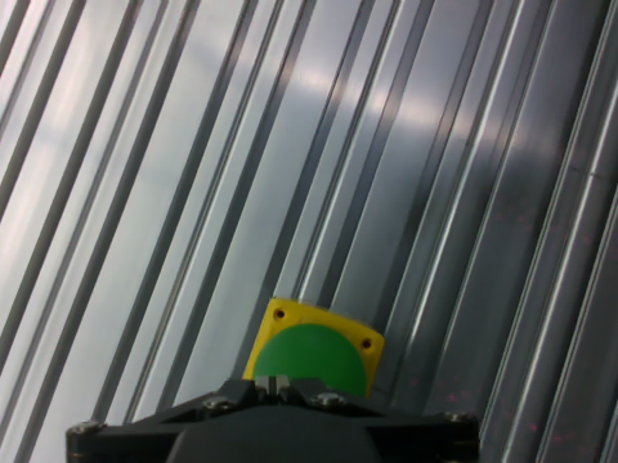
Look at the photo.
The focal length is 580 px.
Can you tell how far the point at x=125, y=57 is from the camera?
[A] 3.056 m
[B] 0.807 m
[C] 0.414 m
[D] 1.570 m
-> [C] 0.414 m
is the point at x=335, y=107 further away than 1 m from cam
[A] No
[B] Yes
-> [A] No
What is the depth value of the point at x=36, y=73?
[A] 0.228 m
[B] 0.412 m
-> [B] 0.412 m
